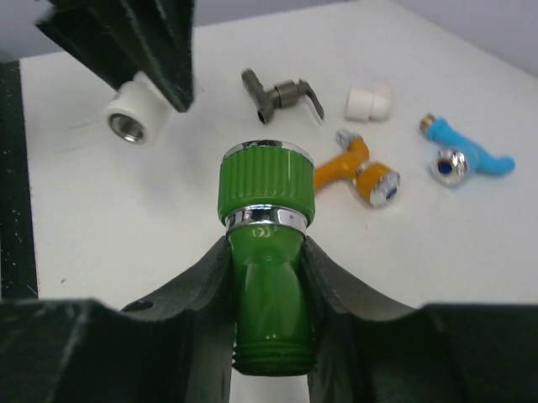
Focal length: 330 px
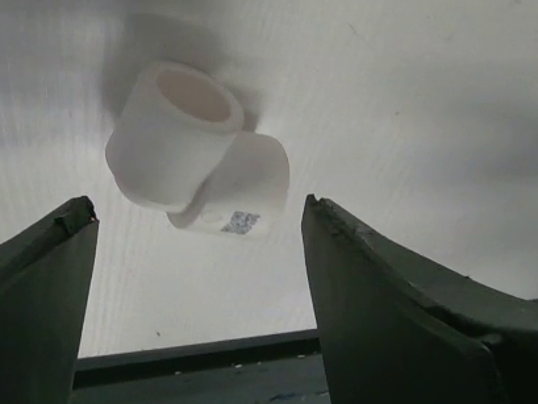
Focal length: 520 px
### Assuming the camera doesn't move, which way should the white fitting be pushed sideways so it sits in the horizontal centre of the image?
Right.

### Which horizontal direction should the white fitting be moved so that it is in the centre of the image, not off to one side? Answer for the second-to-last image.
Left.

